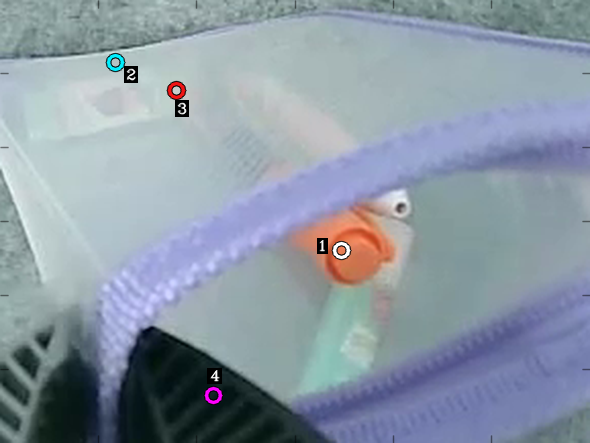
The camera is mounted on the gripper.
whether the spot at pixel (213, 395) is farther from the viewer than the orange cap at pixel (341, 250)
no
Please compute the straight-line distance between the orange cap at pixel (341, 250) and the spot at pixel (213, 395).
0.184 metres
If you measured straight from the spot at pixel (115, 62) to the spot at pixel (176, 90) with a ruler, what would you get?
0.028 metres
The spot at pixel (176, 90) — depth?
0.285 metres
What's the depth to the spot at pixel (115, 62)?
0.297 metres
